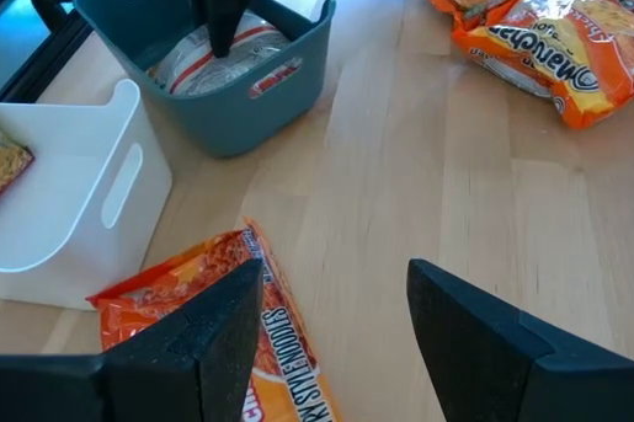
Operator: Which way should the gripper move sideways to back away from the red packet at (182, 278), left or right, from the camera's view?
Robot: right
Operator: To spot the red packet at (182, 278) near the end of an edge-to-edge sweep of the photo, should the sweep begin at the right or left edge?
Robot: right
